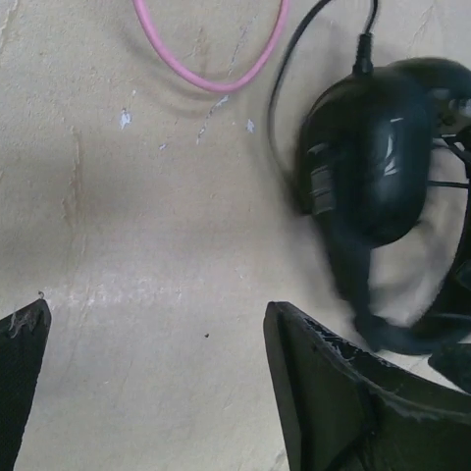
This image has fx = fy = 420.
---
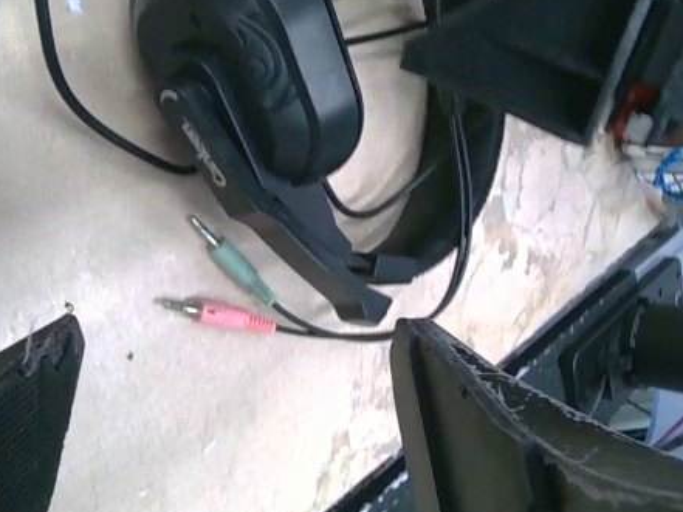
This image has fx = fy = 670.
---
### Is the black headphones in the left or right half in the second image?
left

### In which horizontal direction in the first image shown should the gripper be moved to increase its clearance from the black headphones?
left

